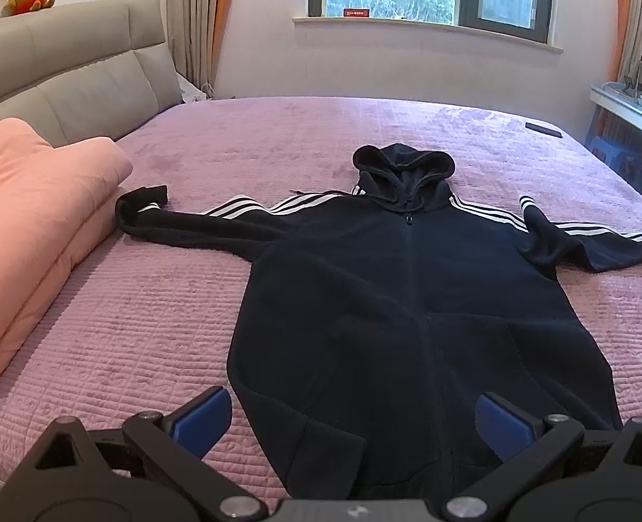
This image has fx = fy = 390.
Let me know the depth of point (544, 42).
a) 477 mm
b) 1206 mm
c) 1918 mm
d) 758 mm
c
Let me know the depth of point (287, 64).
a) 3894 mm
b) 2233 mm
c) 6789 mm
b
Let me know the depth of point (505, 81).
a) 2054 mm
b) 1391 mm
a
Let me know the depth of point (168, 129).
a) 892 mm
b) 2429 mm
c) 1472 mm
c
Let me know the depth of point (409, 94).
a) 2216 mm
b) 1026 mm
a
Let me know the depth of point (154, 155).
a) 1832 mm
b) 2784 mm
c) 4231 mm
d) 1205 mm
d
